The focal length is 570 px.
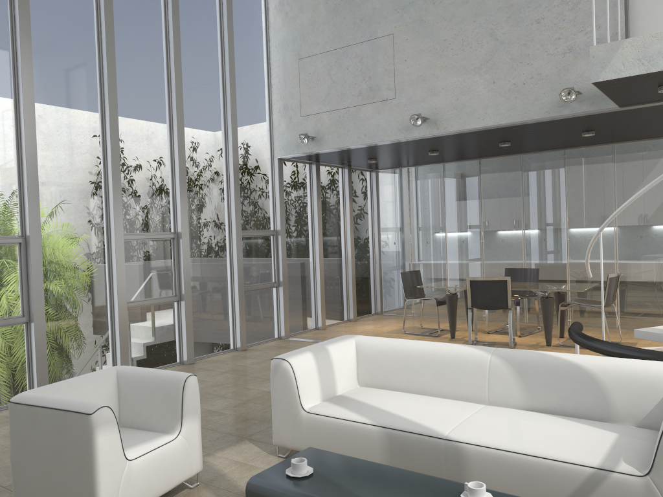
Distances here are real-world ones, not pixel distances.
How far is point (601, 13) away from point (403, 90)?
2.33m

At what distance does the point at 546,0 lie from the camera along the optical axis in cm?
613

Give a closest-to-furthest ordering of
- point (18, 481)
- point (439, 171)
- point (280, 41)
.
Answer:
point (18, 481), point (280, 41), point (439, 171)

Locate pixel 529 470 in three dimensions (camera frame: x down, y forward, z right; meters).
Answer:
(1.13, 2.92, 1.01)

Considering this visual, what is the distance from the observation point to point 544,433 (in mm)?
3147

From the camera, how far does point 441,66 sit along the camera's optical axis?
22.5ft

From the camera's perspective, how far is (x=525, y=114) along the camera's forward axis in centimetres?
631

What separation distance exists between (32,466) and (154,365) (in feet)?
12.4

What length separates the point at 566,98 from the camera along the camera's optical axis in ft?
19.3

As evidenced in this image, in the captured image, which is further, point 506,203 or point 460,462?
point 506,203

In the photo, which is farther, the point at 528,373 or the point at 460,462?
the point at 528,373

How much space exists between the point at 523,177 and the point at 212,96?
495 centimetres

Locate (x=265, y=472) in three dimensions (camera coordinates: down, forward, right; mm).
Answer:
(1079, 2770, -320)

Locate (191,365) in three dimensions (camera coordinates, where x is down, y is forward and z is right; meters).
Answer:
(1.42, 6.95, -1.69)

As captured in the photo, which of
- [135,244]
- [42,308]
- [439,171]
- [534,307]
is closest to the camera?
[42,308]

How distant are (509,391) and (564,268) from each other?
18.6ft

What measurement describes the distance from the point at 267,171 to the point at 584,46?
4441mm

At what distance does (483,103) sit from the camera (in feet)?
21.6

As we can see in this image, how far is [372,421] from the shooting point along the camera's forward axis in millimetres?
3515

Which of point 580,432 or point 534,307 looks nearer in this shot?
point 580,432

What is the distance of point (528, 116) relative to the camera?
6292mm

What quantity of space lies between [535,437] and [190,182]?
5.38 metres

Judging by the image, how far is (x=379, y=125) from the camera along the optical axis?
740 centimetres
